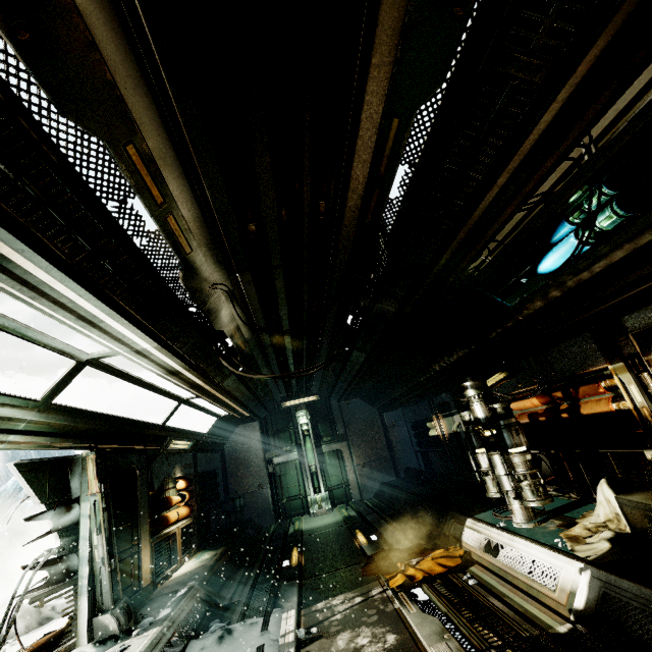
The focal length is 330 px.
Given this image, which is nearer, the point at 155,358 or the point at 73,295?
the point at 73,295

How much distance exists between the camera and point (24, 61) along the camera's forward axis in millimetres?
1669

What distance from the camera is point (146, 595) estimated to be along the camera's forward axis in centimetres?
603

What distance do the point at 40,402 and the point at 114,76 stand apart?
3789 mm

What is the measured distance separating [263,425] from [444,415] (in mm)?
7673

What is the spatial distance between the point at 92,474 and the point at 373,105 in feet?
20.7

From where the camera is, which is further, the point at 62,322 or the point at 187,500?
the point at 187,500

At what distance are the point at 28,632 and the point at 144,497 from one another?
4.35m

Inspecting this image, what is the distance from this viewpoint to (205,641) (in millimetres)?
4758

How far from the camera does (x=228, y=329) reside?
5.70 meters

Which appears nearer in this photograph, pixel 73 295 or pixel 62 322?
pixel 73 295

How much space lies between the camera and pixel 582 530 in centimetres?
447

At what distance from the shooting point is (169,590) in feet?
20.9

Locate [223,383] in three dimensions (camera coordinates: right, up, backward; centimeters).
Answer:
(-231, -130, -737)

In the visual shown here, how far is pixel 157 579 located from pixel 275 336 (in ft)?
18.7

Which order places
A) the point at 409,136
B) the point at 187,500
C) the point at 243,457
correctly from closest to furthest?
the point at 409,136 → the point at 187,500 → the point at 243,457

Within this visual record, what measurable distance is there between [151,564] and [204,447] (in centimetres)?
500

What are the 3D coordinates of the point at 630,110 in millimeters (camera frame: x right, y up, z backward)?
(2860, 2027, -3066)

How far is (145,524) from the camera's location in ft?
21.2

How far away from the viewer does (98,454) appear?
5328 millimetres

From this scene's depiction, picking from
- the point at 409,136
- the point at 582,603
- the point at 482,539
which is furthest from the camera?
the point at 482,539

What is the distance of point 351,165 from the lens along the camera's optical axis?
122 inches

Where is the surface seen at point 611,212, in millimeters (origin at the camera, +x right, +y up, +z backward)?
(3130, 1244, -3570)
